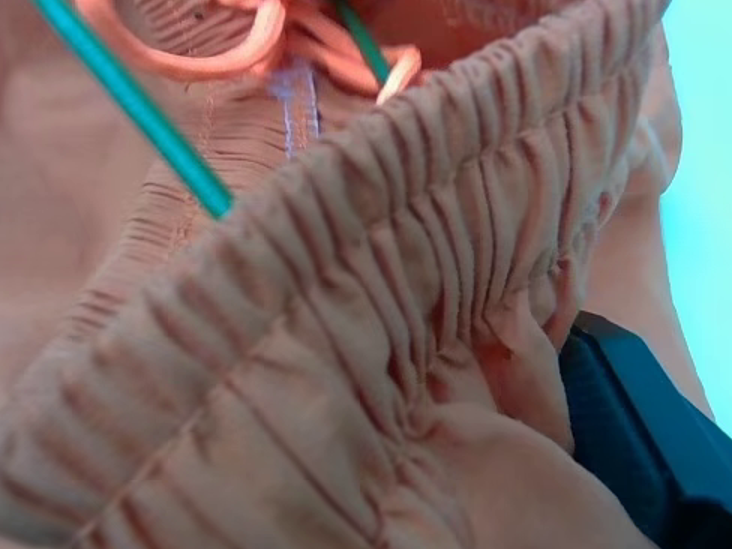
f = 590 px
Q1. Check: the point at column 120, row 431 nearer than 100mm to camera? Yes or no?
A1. Yes

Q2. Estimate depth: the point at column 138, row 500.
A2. 6.0cm

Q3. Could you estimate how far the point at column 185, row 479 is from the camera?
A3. 6.1cm

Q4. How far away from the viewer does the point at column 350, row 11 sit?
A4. 12.5cm

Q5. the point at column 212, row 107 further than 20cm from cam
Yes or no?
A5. No

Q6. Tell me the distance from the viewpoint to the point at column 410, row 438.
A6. 6.3cm

